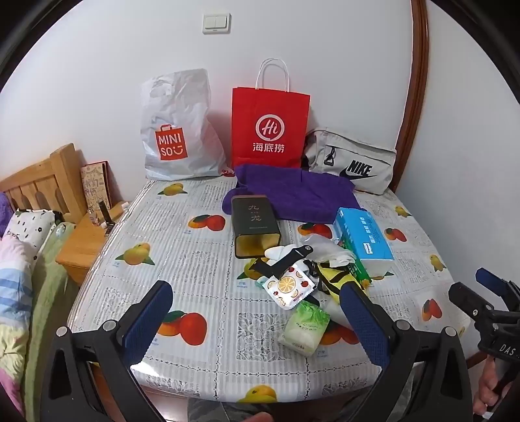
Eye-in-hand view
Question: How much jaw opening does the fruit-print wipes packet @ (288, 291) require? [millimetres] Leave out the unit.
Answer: 65

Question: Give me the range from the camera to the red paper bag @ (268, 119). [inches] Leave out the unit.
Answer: 20.6

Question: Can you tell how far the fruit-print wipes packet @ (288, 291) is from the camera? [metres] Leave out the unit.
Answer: 0.297

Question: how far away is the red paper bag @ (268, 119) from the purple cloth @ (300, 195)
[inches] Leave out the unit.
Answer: 9.6

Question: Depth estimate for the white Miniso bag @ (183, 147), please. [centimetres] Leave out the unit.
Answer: 47.6

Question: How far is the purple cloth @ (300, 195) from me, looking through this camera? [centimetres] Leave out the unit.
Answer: 54.4

